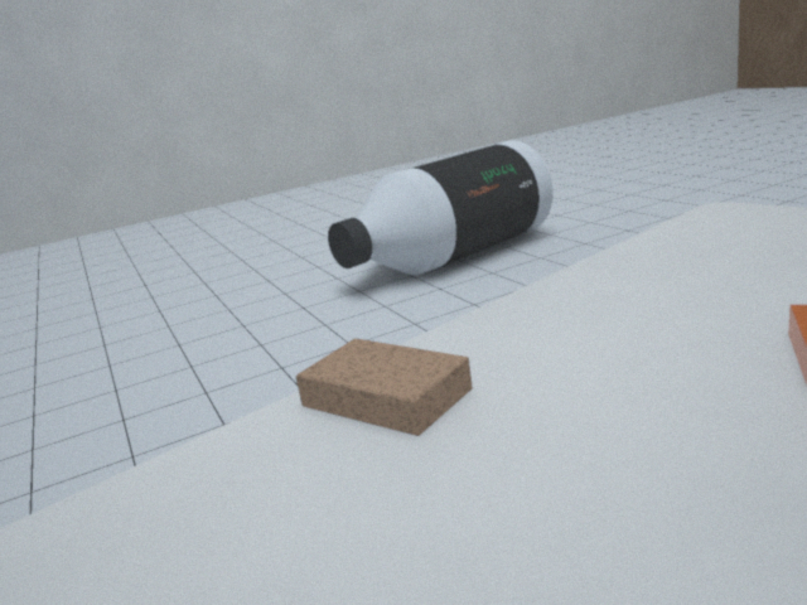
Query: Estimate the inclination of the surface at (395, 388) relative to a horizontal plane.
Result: 1°
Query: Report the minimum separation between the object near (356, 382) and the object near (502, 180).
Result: 9.9 centimetres
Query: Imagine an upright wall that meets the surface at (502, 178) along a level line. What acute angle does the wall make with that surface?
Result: 31°
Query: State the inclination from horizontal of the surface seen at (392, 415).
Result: 90°
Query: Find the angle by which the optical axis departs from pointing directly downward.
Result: 70°
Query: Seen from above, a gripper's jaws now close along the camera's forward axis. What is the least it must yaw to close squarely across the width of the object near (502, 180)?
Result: 40°
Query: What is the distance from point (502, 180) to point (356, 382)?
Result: 23.0 centimetres
